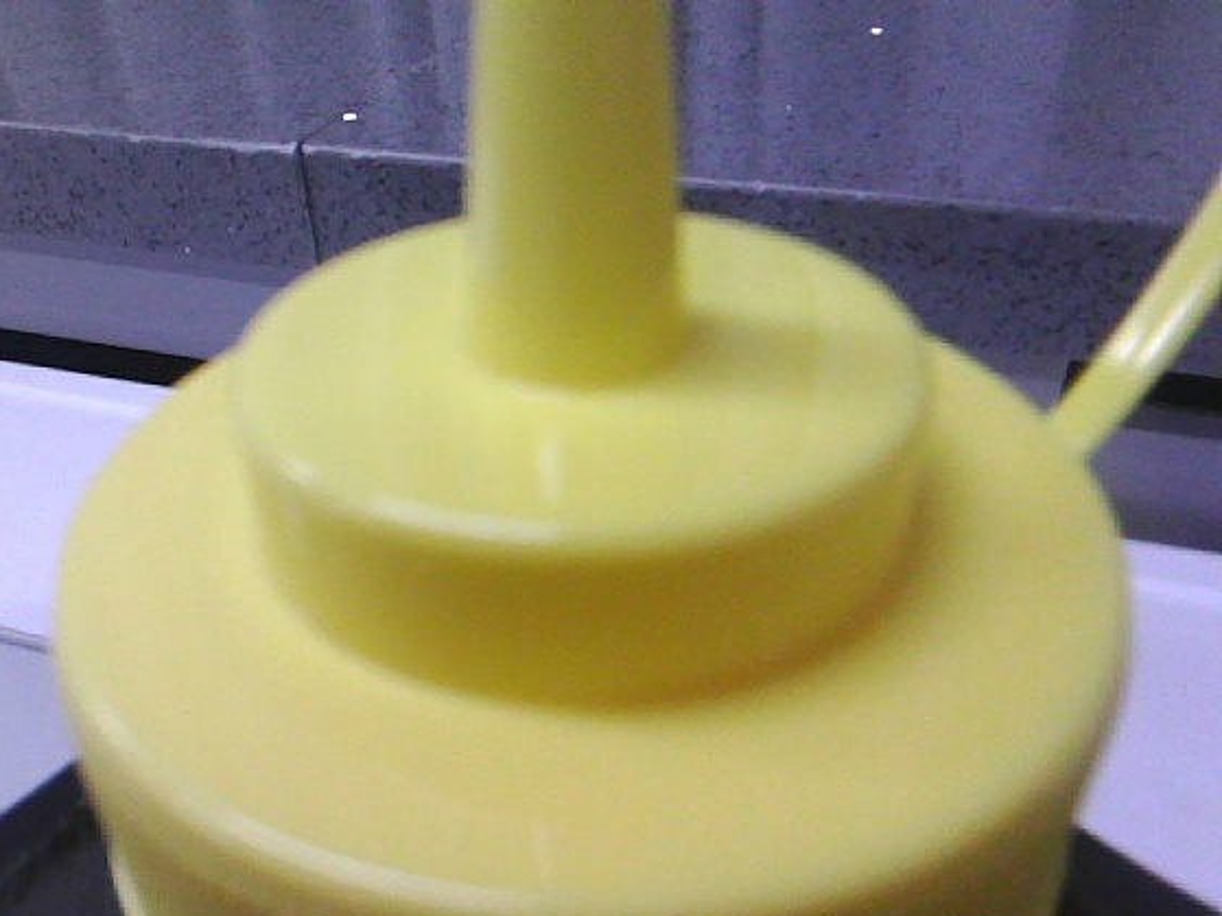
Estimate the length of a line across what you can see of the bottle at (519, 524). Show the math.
Actual size ≈ 5.8 cm
Endpoints: (75, 524), (1113, 524)
Size in the image = 1113 − 75 = 1038 px
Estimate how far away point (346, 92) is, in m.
0.368
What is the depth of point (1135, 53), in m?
0.373
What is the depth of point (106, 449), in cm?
37.3
